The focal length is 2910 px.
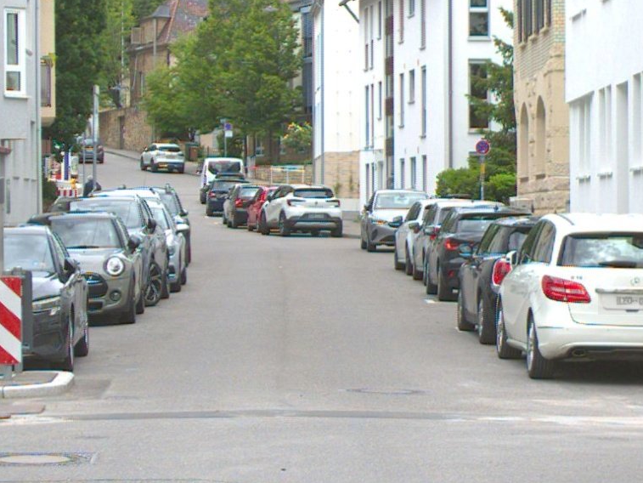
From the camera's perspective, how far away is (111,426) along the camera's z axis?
21.3 metres

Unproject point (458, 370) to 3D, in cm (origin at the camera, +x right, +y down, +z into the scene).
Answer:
(134, 126, 2863)

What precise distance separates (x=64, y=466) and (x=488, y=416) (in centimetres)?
541

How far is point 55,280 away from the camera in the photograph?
25378 mm

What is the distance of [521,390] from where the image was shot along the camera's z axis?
2612cm

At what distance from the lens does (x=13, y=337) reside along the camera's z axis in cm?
2522

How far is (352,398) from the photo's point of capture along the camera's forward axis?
24.4 m

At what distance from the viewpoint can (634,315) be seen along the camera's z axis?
88.2 ft

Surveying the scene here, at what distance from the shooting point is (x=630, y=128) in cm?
5245

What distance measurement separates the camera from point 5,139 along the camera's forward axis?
54761mm

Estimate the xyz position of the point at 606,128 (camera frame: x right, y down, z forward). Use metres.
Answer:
(5.50, -2.16, 56.25)

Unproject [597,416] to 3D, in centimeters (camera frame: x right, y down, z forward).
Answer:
(221, 139, 2335)

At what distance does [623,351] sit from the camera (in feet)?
87.8
